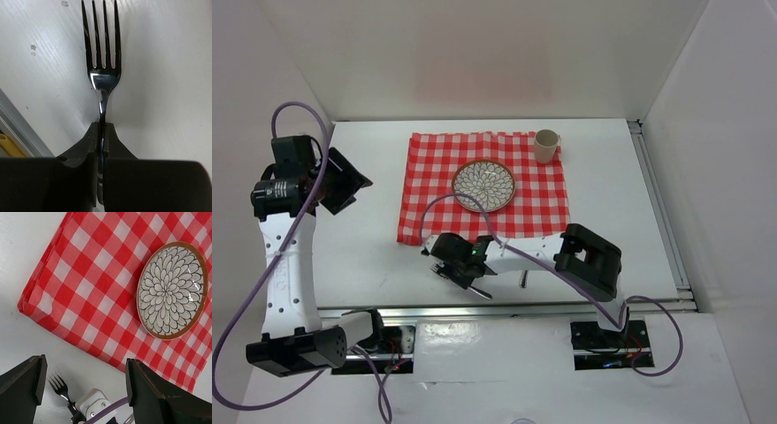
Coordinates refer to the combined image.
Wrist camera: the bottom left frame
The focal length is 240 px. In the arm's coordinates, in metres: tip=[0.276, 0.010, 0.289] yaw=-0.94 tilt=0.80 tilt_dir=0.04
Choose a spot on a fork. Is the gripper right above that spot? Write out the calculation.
Fork: at (59, 387)
Spot straight below the gripper: (5, 308)
Offset right in the image ≈ 0.087 m
Offset up in the image ≈ -0.160 m
Image right, in the arm's axes = (cos(yaw), sin(yaw)) = (cos(-0.94), sin(-0.94)) = (0.590, -0.808)
Image up, in the arm's axes = (-sin(yaw), cos(yaw)) = (0.808, 0.590)
Move = offset right × image right + offset up × image up = 0.087 × (0.590, -0.808) + (-0.160) × (0.808, 0.590) = (-0.078, -0.165) m
New position = tip + move = (0.276, 0.010) + (-0.078, -0.165) = (0.198, -0.155) m
Distance to move = √((-0.078)² + (-0.165)²) = 0.183 m
Lined up (within 0.02 m)? 0.183 ≥ 0.02, so no
